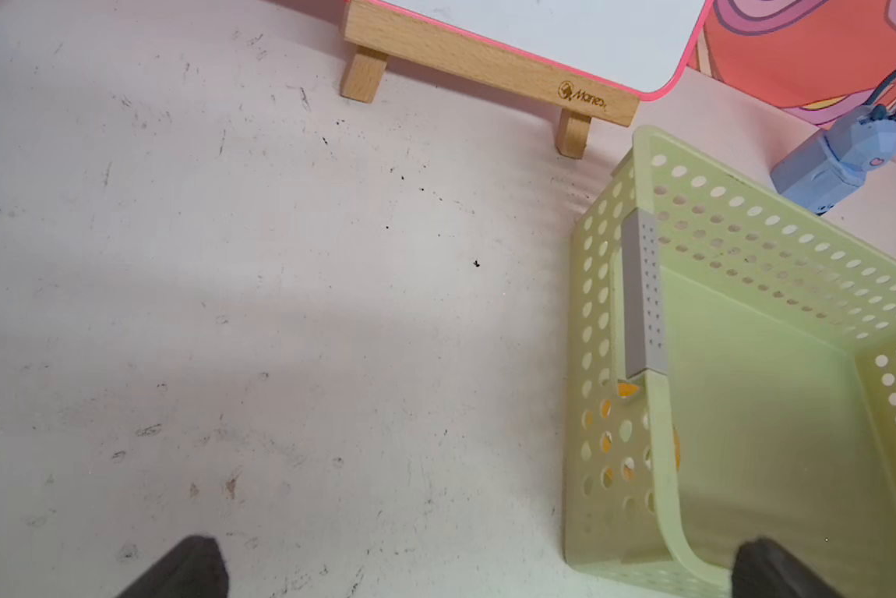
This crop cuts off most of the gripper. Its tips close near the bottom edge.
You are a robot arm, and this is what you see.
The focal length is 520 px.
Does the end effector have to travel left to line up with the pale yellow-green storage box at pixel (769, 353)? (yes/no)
no
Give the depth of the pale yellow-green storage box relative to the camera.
approximately 37.4 cm
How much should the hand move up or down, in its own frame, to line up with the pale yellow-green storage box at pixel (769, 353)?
down 12.8 cm
